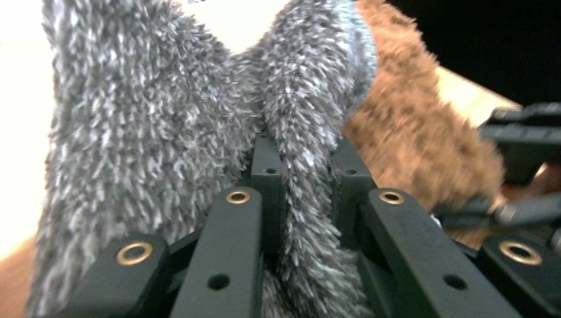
Roughly how far is the surface at <175, 265> from the surface at <328, 274> in the actual scene? Tell me briefly. -> roughly 4.1 centimeters
the depth at the surface at <328, 274>? Answer in a sentence. -> The camera is 7.9 centimeters from the surface at <328, 274>.
Which is the far one, the surface at <290, 232> or the surface at <487, 289>? Answer in a sentence. -> The surface at <290, 232> is farther.
Distance of the surface at <334, 113> from the lens? Tell me briefly. -> 10.1 centimeters.
how far away is the surface at <175, 265> from the camera in this shot
Tell me briefly. -> Estimated at 7.1 centimeters.
distance camera the surface at <364, 260>
Answer in a sentence. -> Its depth is about 7.7 centimeters.
